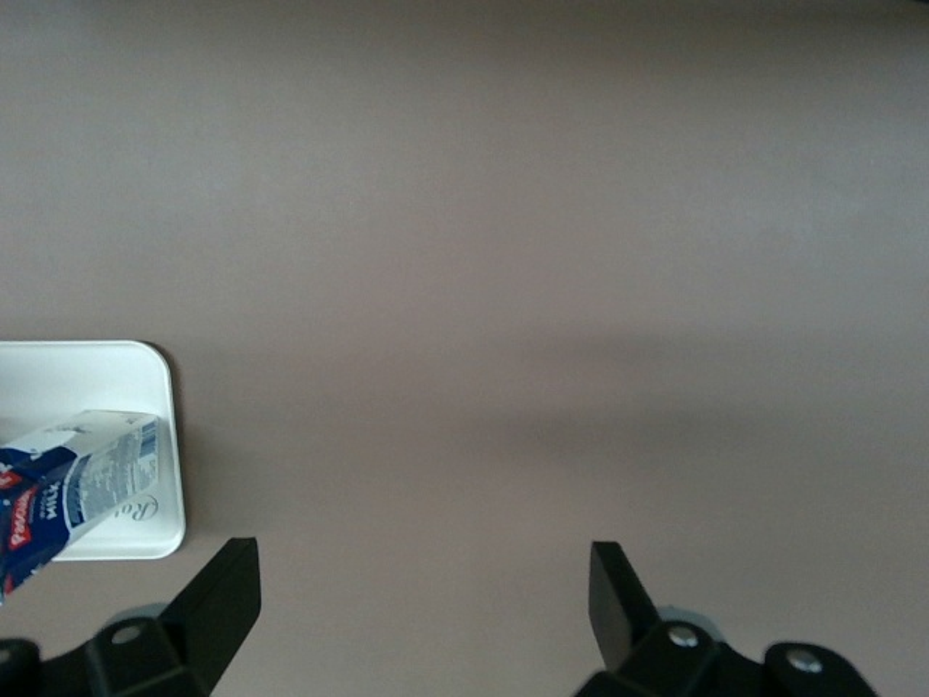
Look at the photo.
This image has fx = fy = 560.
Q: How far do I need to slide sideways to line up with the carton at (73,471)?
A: left 28.7 cm
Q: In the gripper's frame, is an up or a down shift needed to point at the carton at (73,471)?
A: down
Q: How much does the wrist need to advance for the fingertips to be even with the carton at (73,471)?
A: 25.7 cm
